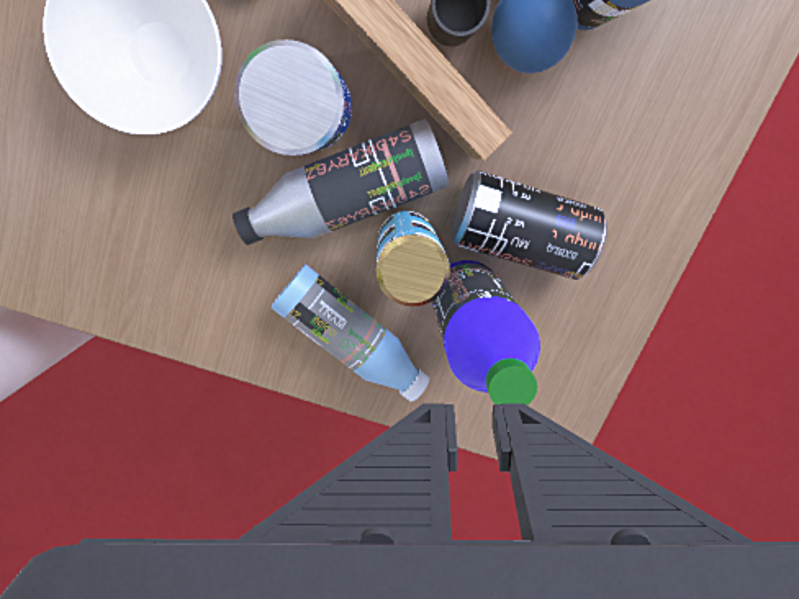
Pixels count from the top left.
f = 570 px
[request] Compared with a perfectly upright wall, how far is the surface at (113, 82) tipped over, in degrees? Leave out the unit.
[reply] 45
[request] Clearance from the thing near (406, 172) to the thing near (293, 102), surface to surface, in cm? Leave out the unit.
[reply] 0.7
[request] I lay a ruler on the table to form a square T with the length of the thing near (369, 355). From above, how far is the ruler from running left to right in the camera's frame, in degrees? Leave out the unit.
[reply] 44
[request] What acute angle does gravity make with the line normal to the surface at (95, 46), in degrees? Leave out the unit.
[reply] 46
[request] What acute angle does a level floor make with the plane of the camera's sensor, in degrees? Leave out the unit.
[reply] 16
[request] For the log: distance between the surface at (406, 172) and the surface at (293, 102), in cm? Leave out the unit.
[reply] 10.6
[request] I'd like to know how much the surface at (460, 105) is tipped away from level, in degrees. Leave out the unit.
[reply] 0
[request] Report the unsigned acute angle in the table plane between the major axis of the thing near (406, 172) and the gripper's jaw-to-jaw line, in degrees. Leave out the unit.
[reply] 20
